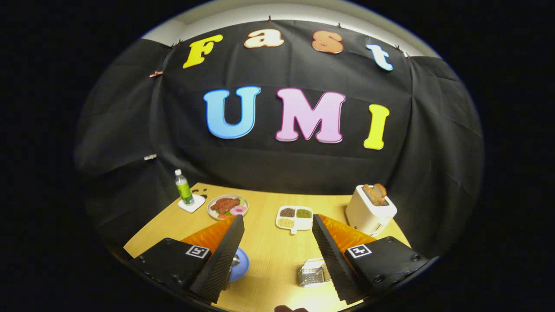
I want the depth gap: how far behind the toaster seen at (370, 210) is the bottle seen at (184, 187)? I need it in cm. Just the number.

19.4

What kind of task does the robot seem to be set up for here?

preparing or serving food

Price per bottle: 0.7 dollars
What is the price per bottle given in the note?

0.7 dollars

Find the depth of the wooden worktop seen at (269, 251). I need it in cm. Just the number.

38.7

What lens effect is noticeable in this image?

strong fisheye distortion with dark corners

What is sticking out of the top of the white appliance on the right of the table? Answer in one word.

bread

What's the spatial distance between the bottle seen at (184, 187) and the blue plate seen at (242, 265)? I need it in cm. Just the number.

49.5

